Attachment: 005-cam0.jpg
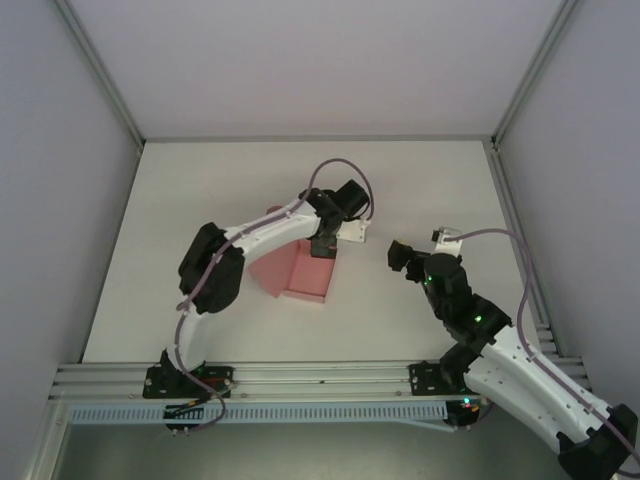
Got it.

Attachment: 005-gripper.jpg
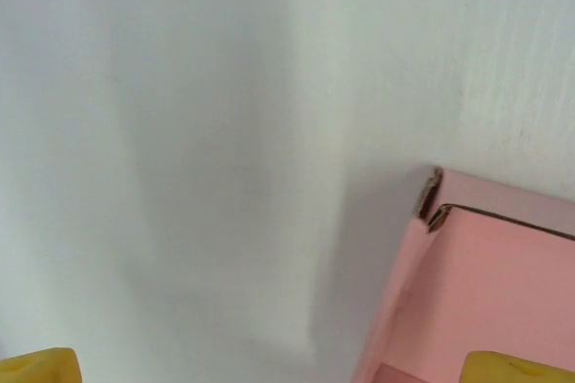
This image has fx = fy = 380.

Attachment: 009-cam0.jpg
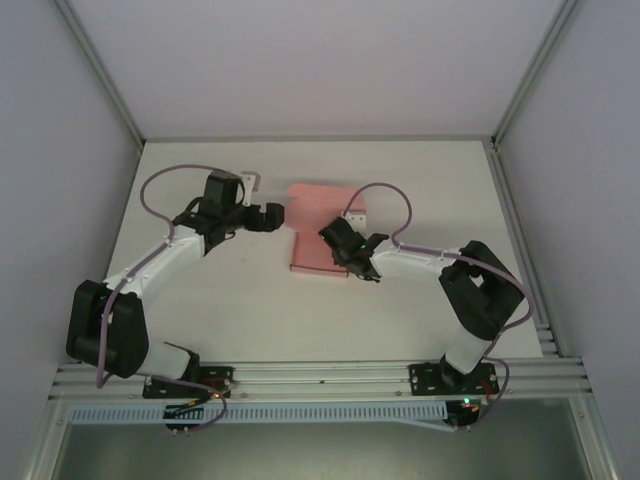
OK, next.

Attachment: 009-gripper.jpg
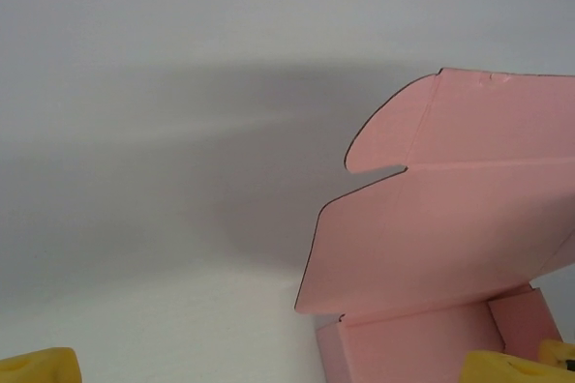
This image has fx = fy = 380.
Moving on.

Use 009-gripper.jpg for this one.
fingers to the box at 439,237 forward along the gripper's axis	101 mm
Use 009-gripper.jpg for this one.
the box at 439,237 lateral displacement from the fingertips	right by 85 mm
